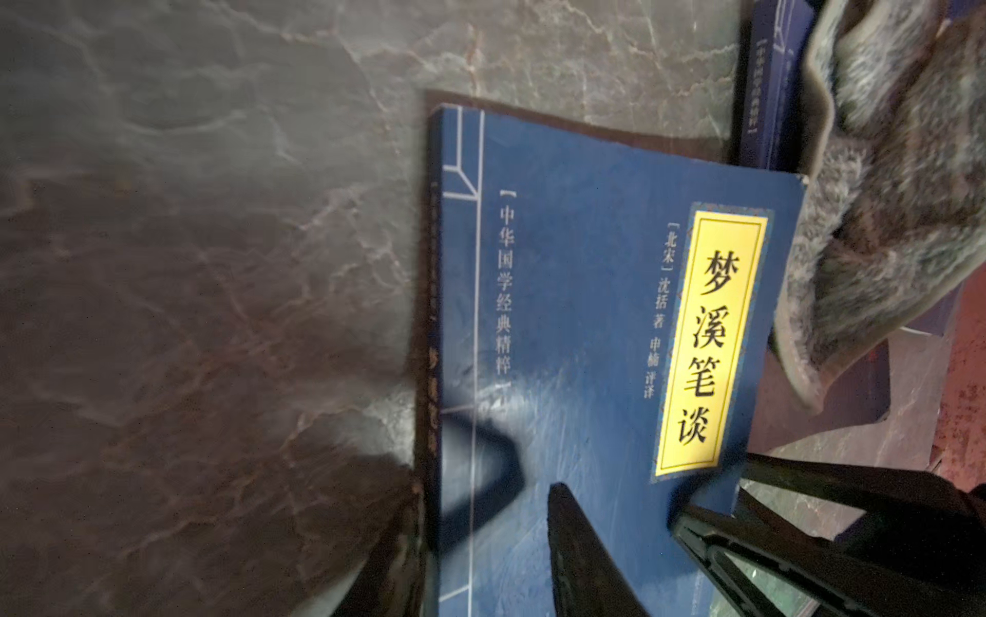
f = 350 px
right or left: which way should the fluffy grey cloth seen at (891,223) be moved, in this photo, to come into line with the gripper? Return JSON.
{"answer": "left"}
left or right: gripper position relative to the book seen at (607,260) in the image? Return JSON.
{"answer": "left"}
